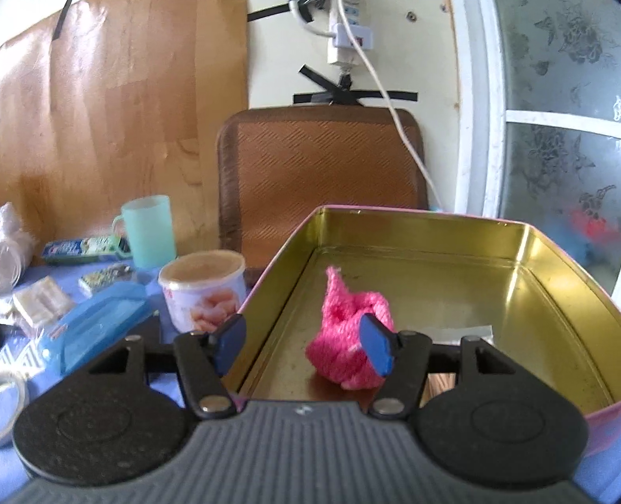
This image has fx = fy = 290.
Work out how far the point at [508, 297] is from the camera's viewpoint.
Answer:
About 292 millimeters from the camera.
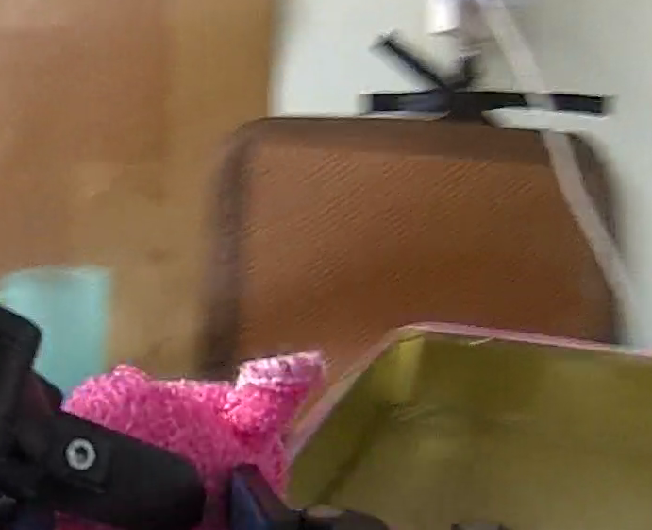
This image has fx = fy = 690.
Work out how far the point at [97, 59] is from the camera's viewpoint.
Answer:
About 571 millimeters from the camera.
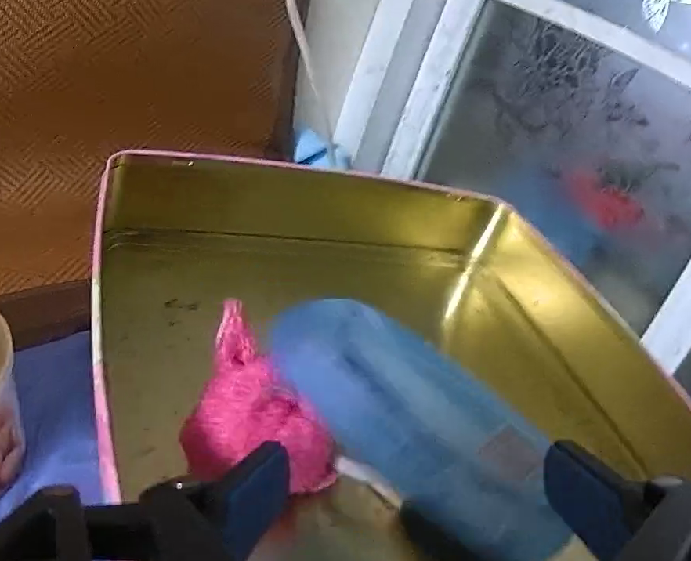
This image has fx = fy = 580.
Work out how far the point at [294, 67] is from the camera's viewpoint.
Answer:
About 531 millimeters from the camera.
